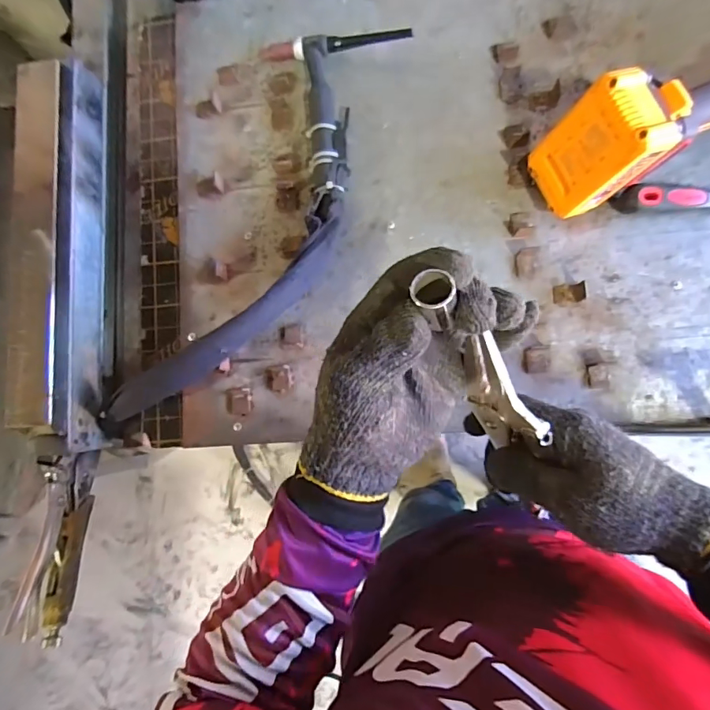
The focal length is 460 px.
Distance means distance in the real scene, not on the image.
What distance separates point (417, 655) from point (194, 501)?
1143 millimetres

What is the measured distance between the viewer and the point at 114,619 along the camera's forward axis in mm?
1321

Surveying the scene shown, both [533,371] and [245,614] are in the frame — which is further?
[533,371]

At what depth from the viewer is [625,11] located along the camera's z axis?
483 mm

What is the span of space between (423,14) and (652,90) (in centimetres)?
26.5

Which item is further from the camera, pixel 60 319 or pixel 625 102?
pixel 60 319

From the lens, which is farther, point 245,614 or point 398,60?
point 398,60

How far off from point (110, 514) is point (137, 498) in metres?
0.090

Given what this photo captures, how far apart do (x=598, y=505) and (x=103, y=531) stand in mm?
1493

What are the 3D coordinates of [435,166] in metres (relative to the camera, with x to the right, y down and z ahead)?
(0.086, -0.201, 0.488)

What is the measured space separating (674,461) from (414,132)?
121.2 cm

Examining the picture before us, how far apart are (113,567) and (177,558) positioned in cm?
21.3

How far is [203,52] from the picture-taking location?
0.545 m

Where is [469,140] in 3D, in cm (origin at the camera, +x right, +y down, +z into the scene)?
(12.3, -22.9, 48.8)

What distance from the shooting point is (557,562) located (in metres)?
0.349

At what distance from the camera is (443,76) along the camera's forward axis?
0.496 m

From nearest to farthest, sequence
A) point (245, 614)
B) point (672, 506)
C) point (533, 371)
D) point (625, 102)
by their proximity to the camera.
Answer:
point (672, 506) → point (245, 614) → point (625, 102) → point (533, 371)

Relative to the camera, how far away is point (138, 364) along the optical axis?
517mm

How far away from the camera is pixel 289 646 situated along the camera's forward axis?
0.302 meters

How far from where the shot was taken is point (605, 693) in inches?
8.87

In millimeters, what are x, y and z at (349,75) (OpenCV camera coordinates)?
(-6, -310, 506)

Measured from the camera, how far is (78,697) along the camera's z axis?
4.185ft

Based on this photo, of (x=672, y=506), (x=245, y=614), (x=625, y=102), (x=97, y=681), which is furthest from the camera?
(x=97, y=681)
